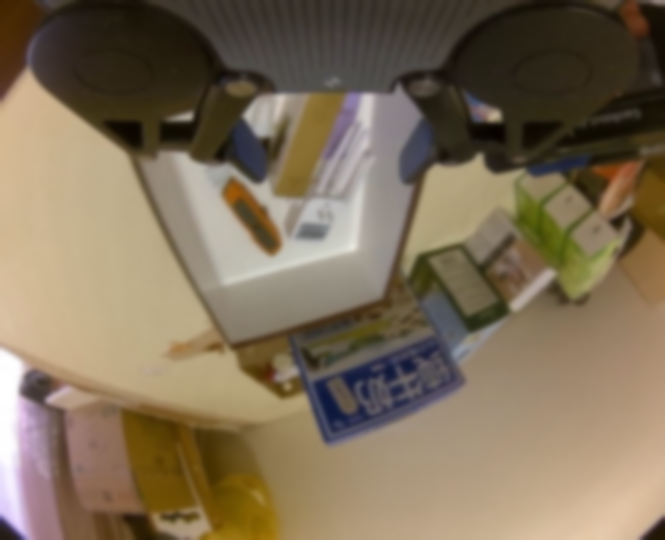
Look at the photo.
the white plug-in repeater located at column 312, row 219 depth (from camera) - 398 mm
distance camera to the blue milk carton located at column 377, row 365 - 436 mm
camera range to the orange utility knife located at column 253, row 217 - 381 mm
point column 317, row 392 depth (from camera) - 412 mm
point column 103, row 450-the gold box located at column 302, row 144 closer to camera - the gold box located at column 302, row 144
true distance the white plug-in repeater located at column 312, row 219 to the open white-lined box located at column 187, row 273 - 179 mm
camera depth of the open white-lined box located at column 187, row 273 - 278 mm
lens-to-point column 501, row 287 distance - 582 mm
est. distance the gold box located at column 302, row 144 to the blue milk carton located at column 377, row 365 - 324 mm
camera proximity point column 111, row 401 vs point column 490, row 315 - point column 490, row 315
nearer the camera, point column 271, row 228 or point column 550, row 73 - point column 550, row 73
